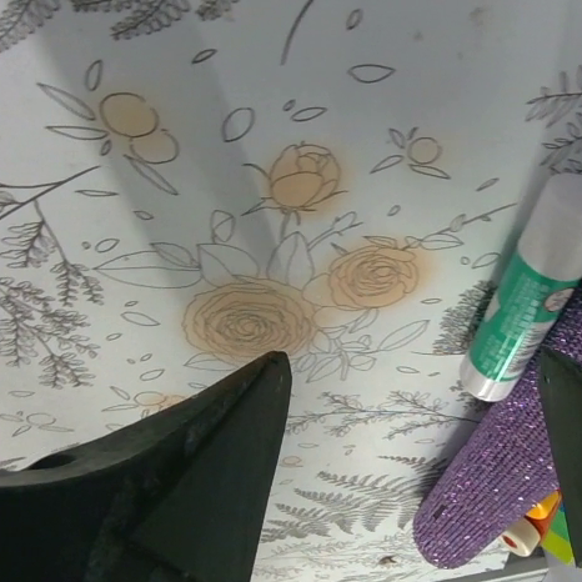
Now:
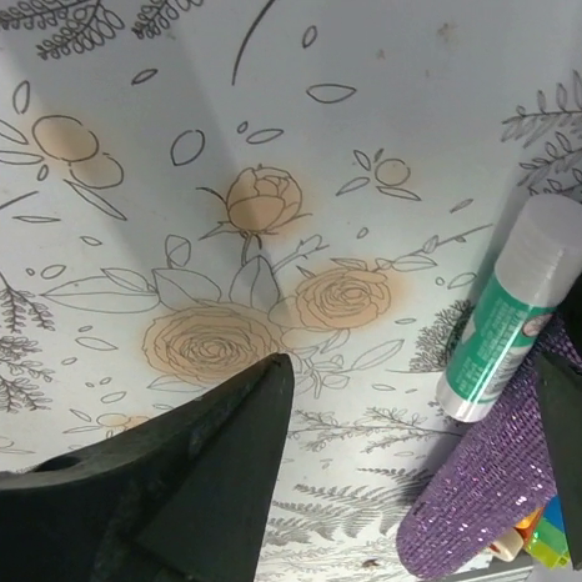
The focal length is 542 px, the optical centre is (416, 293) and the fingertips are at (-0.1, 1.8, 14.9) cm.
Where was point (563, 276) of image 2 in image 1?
out of view
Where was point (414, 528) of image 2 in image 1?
[431, 522]
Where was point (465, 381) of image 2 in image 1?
[488, 359]
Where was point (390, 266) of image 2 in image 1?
[419, 245]
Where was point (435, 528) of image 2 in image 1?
[452, 522]
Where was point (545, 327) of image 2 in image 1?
[566, 302]
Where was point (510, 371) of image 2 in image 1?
[532, 348]
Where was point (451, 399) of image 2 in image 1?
[474, 378]
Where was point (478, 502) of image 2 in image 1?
[497, 489]
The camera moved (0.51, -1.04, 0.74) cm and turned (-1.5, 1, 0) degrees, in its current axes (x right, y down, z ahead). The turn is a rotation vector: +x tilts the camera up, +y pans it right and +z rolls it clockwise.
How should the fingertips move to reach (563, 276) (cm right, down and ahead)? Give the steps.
In image 1: out of view, so can't triangulate
Estimated depth ≈ 13.2 cm
Right of the camera = (x - centre x) * depth / focal length = (563 - 416) * 13.2 / 542 = 3.6 cm
Down from the camera = (y - centre y) * depth / focal length = (276 - 293) * 13.2 / 542 = -0.4 cm
From the fingertips = (right, down, depth) - fingertips = (3.6, -0.4, 13.2) - (-0.1, 1.8, 14.9) = (3.7, -2.2, -1.7) cm
Between the fingers? no
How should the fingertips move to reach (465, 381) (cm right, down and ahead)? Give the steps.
In image 1: (488, 359)
Lens distortion: small
Without the rotation = (488, 359) rotated by (1.5, -1, 0) degrees = (478, 345)
Parallax in y = 345 - 381 = -36 px
Pixels from centre = 345 - 293 = 52 px
Depth = (focal length * move down - pixels from centre * move ahead) / parallax = (542 * (-1.04) - 52 * 0.74) / (-36) = (-563.68 - 38.48) / (-36) = -602.16 / (-36) = 16.7 cm
Right of the camera = (x - centre x) * depth / focal length = (465 - 416) * 16.7 / 542 = 1.5 cm
Down from the camera = (y - centre y) * depth / focal length = (381 - 293) * 16.7 / 542 = 2.7 cm
From the fingertips = (right, down, depth) - fingertips = (1.5, 2.7, 16.7) - (-0.1, 1.8, 14.9) = (1.6, 0.9, 1.8) cm
Between the fingers? no
